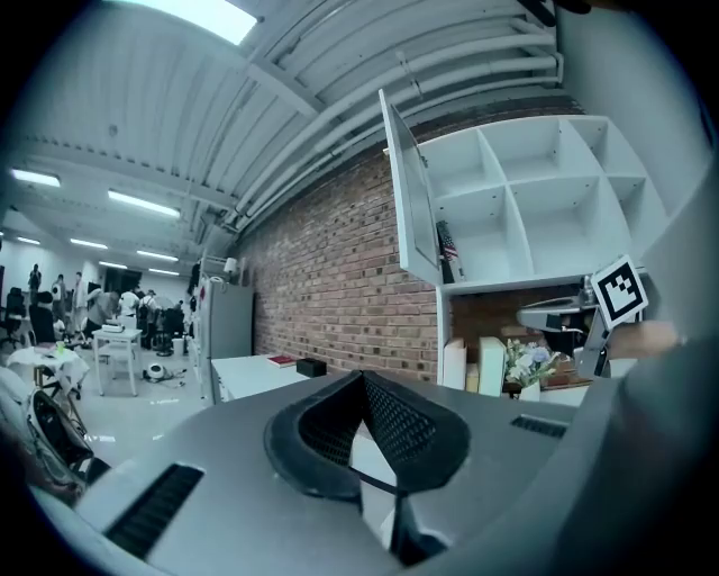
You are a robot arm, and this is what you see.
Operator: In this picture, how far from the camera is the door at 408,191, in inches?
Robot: 13 in
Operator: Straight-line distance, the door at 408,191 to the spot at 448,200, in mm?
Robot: 301 mm
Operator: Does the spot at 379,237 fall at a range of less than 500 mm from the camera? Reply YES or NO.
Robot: NO
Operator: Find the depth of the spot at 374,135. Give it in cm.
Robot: 114 cm
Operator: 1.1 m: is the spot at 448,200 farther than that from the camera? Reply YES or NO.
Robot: NO
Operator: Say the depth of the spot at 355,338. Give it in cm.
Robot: 104 cm
